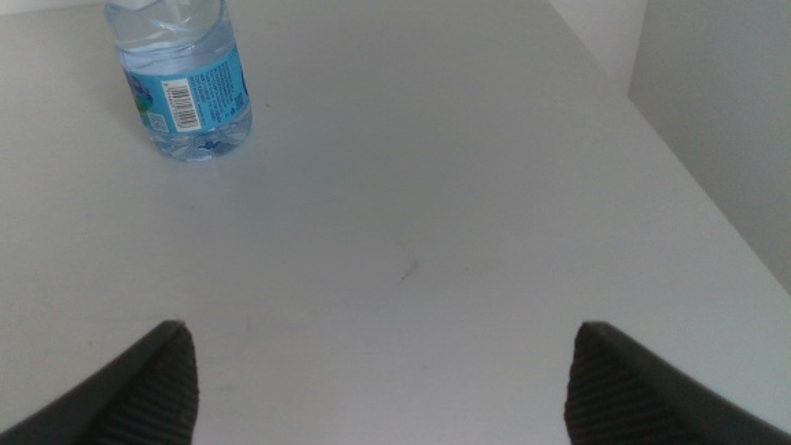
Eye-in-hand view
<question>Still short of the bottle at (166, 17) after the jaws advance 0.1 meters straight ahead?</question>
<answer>Yes.</answer>
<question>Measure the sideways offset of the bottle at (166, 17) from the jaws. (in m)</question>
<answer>left by 0.104</answer>
